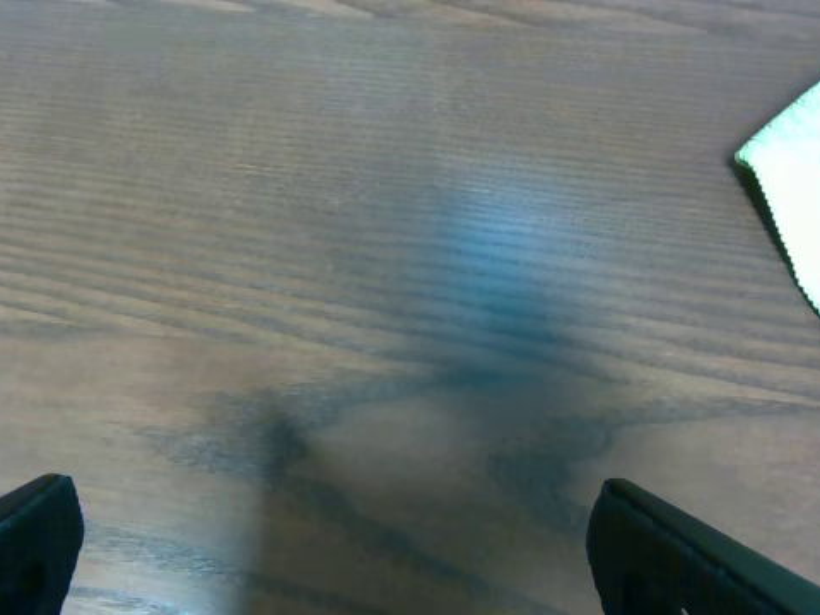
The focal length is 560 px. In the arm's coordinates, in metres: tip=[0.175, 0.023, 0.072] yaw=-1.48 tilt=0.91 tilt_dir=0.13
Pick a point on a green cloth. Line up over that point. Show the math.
Green cloth: pixel (805, 156)
Going straight down, the gripper lands at: (337, 537)
Error right in the image: about 0.190 m
Error up in the image: about 0.144 m
Image right, in the arm's axes = (cos(yaw), sin(yaw)) = (cos(-1.48), sin(-1.48)) = (0.091, -0.996)
Image up, in the arm's axes = (-sin(yaw), cos(yaw)) = (0.996, 0.091)
Move = error right * image right + error up * image up = 0.190 * (0.091, -0.996) + 0.144 * (0.996, 0.091) = (0.161, -0.176) m
Target = tip + move = (0.175, 0.023) + (0.161, -0.176) = (0.336, -0.153) m
Distance to move = sqrt(0.161^2 + (-0.176)^2) = 0.239 m
Already lined up (within 0.02 m)? 0.239 >= 0.02, so no
